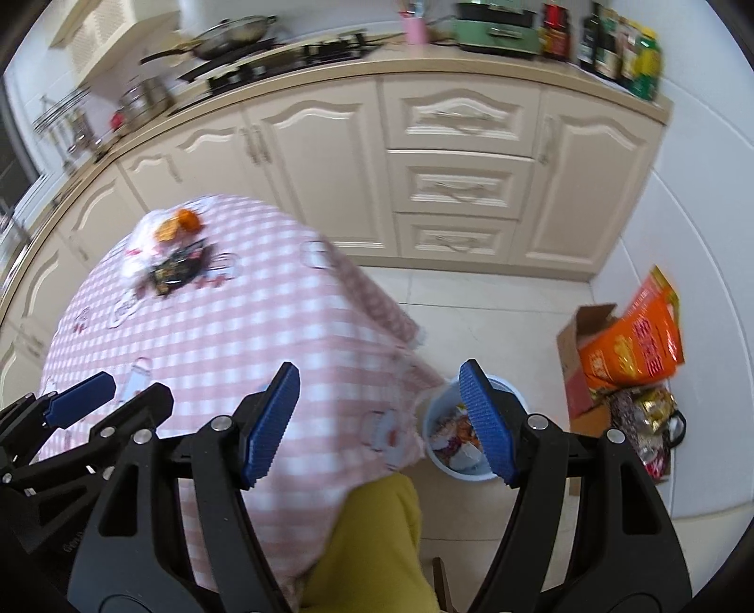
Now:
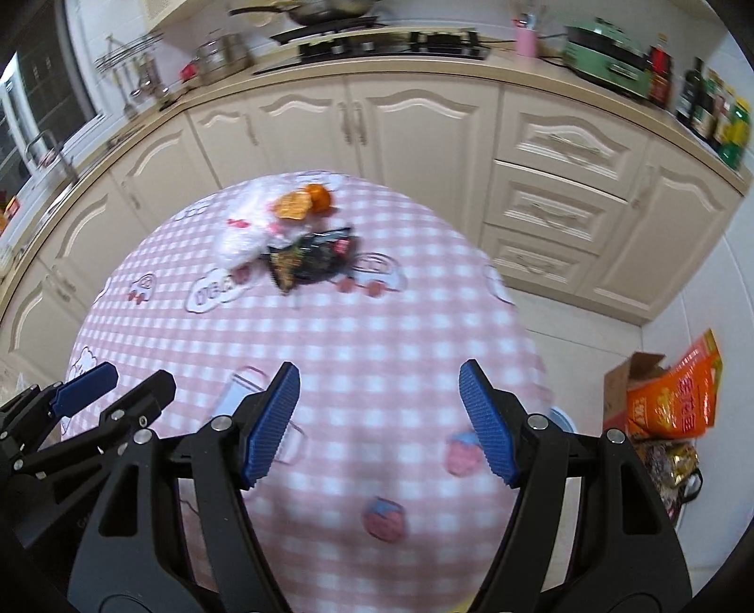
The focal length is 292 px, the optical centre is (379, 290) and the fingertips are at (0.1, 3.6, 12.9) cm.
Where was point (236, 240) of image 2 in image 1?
[131, 265]
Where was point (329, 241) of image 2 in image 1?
[191, 251]
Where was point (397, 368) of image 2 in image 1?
[227, 339]
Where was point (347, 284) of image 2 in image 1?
[201, 282]
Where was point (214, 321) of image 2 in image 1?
[123, 330]
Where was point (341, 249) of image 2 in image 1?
[195, 255]
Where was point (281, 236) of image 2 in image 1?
[160, 256]
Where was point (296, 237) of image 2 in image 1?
[171, 253]
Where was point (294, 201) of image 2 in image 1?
[169, 226]
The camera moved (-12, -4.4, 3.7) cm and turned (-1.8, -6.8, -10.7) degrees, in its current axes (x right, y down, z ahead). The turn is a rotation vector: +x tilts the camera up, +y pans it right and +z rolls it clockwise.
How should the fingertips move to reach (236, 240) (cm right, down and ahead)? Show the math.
Same point in image 1: (131, 265)
Lens distortion: too large to triangulate
Depth ~ 24.3 cm
Right of the camera ~ -13.1 cm
Down from the camera ~ -4.6 cm
Offset = (right, down, depth) - fingertips = (-13.1, -4.6, 24.3) - (0.1, 3.6, 12.9) = (-13.2, -8.2, 11.4) cm
Would closing now pinch that exact spot? no
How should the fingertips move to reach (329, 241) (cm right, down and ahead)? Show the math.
Same point in image 1: (191, 251)
Lens distortion: too large to triangulate
Depth ~ 25.8 cm
Right of the camera = (x - centre x) * depth / focal length = (329 - 379) * 25.8 / 292 = -4.4 cm
Down from the camera = (y - centre y) * depth / focal length = (241 - 290) * 25.8 / 292 = -4.3 cm
Offset = (right, down, depth) - fingertips = (-4.4, -4.3, 25.8) - (0.1, 3.6, 12.9) = (-4.5, -7.9, 12.9) cm
Would closing now pinch that exact spot? no
